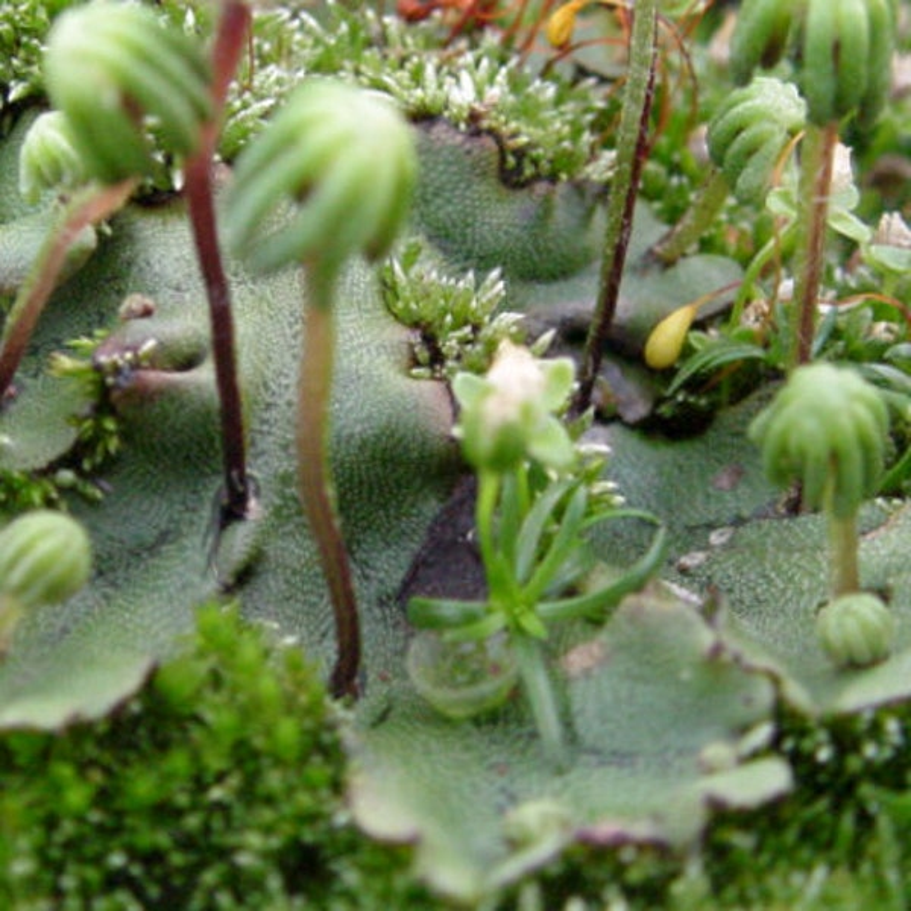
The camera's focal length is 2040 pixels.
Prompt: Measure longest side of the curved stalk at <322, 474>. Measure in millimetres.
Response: 20 mm

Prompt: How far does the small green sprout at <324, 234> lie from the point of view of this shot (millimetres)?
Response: 89 mm

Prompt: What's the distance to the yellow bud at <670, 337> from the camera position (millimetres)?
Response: 129 mm

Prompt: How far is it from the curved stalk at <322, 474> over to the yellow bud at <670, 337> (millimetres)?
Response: 38 mm

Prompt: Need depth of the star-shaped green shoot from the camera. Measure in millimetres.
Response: 107 mm

